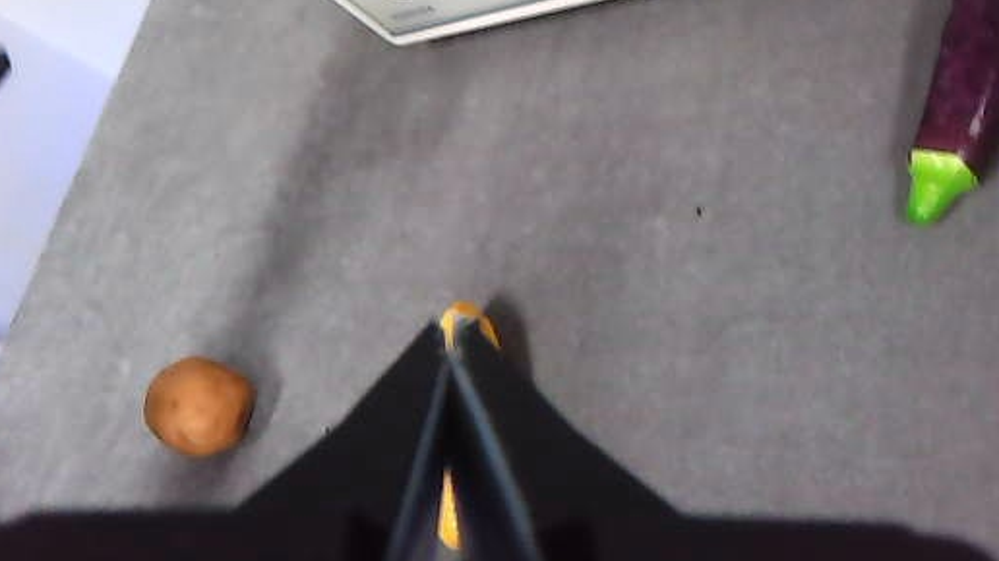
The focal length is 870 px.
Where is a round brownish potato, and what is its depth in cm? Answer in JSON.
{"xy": [200, 403], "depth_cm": 58.2}
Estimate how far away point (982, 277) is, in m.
0.36
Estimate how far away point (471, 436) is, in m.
0.10
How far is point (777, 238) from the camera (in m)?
0.42
